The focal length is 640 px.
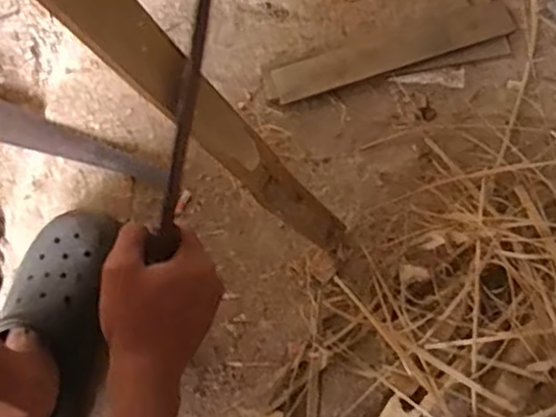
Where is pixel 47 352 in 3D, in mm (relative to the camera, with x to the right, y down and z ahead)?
(-234, 146, 687)

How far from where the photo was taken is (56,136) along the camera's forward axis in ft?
2.85

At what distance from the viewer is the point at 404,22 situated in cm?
84.9

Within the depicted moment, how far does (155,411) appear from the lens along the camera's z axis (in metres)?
0.42

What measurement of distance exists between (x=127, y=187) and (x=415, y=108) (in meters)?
0.38

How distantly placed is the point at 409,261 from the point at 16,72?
61.4 cm

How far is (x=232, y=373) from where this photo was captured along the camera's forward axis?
73.7 cm

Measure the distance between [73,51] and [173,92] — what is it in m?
0.55

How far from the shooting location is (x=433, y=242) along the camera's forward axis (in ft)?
2.37

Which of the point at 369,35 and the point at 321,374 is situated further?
the point at 369,35

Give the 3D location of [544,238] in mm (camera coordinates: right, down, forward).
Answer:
(291, 33, 673)

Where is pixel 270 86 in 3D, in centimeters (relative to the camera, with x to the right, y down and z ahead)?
(-0.9, -16.0, 83.3)

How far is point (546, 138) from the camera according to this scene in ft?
2.50

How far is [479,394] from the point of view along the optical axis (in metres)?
0.65

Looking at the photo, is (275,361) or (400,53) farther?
(400,53)

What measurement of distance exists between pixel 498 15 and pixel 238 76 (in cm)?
36.4

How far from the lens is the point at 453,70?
0.82m

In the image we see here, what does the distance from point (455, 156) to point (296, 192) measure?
25.9 cm

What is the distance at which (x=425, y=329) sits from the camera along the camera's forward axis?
2.265 ft

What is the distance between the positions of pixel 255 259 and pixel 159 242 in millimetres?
335

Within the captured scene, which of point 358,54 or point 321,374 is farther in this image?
point 358,54
